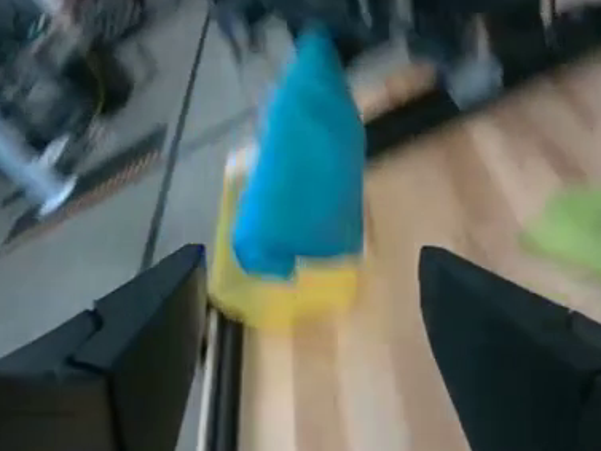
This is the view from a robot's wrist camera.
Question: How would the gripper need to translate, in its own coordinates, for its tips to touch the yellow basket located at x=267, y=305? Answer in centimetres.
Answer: left by 1.0, down by 21.5, forward by 30.6

